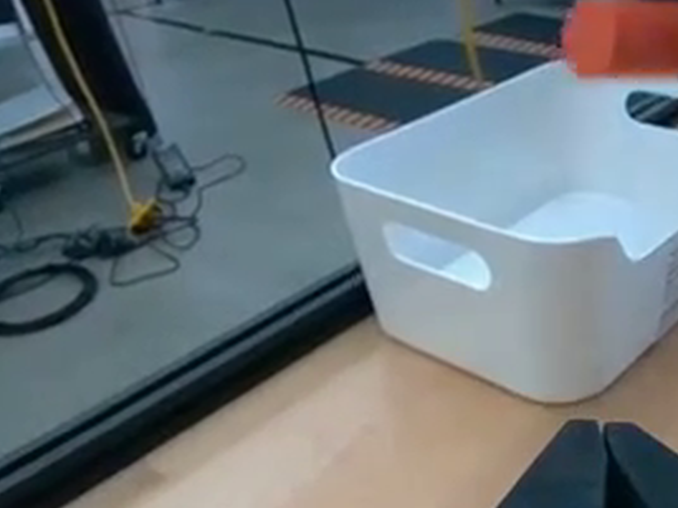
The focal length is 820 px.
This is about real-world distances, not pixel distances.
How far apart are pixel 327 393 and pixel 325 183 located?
93.85 inches

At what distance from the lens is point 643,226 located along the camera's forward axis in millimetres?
435

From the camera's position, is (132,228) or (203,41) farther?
(203,41)

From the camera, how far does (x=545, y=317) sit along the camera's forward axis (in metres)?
0.302

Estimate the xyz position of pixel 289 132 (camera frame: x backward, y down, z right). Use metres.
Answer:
(-3.176, -0.440, -0.164)

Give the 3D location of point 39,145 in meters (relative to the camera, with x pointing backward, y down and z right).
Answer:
(-3.031, -0.349, -0.963)

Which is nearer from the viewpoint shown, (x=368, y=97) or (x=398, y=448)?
(x=398, y=448)

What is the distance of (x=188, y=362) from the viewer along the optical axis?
36.7 centimetres

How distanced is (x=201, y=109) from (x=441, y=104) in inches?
38.42

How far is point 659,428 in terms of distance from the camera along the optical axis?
30.2 cm

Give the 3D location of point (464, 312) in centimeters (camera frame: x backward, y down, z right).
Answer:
(-33.3, 2.4, 5.1)

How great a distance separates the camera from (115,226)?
104.28 inches

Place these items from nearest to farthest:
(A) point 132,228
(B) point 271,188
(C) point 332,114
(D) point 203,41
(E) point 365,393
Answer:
(E) point 365,393 < (A) point 132,228 < (B) point 271,188 < (C) point 332,114 < (D) point 203,41

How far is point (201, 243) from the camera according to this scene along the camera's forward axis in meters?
2.474

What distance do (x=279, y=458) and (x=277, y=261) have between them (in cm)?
197.6

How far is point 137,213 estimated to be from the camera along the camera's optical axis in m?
2.645

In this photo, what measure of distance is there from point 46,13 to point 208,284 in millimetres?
1154

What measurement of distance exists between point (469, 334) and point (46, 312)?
205.5cm

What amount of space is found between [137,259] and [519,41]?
7.034ft

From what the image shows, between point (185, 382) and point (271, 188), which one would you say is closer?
point (185, 382)

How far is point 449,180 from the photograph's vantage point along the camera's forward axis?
421 millimetres

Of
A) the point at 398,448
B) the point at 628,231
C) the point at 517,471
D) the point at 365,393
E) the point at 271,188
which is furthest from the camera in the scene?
the point at 271,188

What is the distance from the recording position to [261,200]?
2.673m
